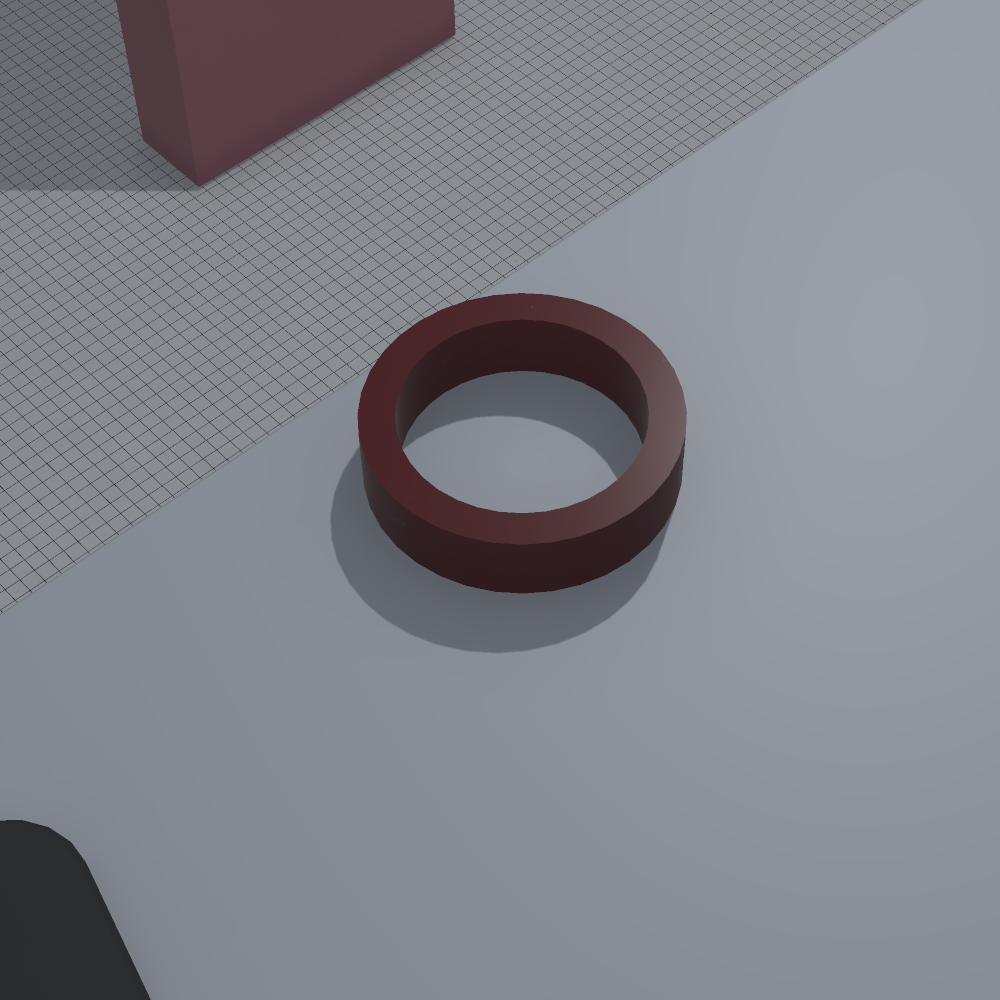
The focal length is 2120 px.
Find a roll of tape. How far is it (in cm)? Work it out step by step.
Position in the image: (512, 347)
Endpoints: (361, 456), (685, 430)
Size in pixels = sqrt((685 - 361)**2 + (456 - 430)**2) = 325 px
Actual size ~ 9.6 cm
Depth = focal length * actual size / size in pixels = 2120 * 9.6 / 325 = 62.6 cm
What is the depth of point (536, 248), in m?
1.580
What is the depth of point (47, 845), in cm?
56.3
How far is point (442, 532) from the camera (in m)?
0.610
